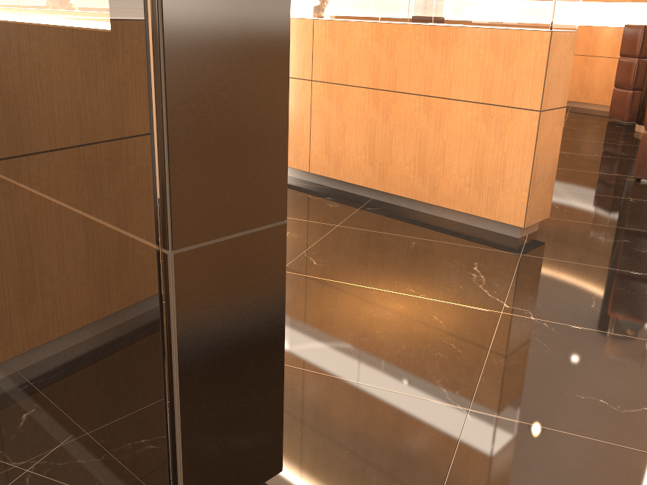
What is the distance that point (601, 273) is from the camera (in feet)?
13.6

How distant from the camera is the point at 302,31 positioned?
5.66 metres

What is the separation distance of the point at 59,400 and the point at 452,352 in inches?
80.3

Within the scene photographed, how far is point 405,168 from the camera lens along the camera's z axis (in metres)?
5.23

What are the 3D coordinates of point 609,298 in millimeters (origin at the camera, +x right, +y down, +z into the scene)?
(1653, 327, 3761)

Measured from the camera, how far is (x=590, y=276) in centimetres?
408

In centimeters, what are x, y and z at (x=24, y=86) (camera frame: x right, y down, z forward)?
(-56, -29, 123)

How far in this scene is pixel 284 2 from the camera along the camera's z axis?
1677 millimetres

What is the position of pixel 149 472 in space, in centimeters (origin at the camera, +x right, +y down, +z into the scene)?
(-47, 62, 177)

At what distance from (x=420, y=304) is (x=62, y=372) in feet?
7.93

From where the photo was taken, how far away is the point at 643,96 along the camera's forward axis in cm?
943

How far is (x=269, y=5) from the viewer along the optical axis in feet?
5.39

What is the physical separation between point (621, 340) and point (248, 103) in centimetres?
249

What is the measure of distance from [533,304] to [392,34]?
8.15 ft

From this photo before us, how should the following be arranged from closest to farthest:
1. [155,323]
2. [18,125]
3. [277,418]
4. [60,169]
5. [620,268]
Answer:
1. [18,125]
2. [60,169]
3. [155,323]
4. [277,418]
5. [620,268]

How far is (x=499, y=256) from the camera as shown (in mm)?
4366

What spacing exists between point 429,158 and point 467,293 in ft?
5.26

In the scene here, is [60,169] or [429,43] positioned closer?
[60,169]

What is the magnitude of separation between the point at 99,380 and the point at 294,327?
1787 mm

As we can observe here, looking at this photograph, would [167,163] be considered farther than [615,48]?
No

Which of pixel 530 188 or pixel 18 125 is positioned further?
pixel 530 188

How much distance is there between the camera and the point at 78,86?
1.33 meters

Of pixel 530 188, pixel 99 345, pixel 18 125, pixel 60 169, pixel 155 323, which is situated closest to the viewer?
pixel 18 125
